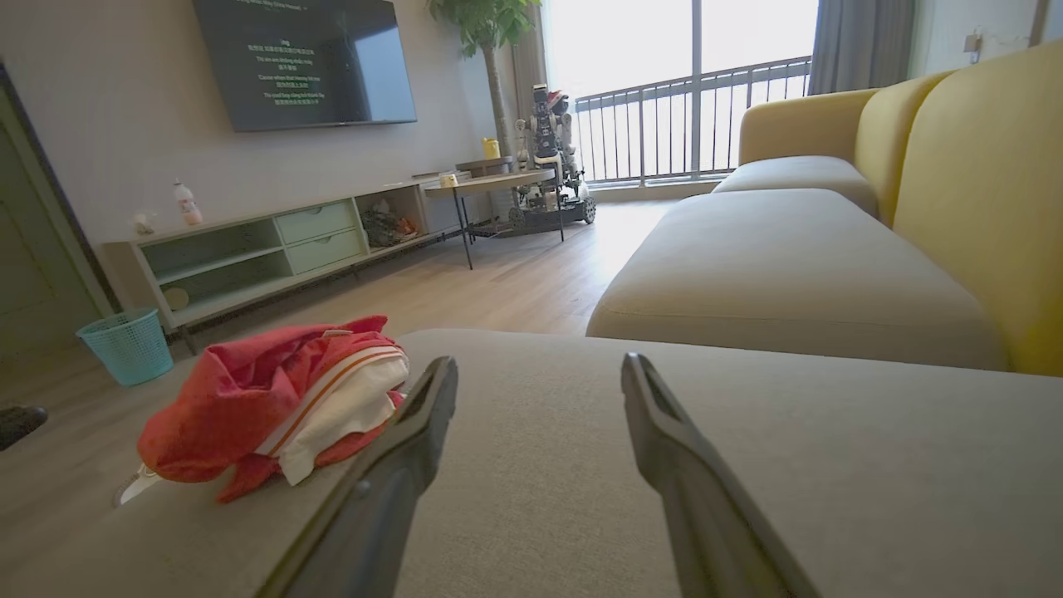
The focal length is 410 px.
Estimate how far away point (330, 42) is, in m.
2.163
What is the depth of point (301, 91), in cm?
205.7
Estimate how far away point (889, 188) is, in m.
1.235
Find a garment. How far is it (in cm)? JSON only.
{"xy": [273, 399], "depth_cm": 30.2}
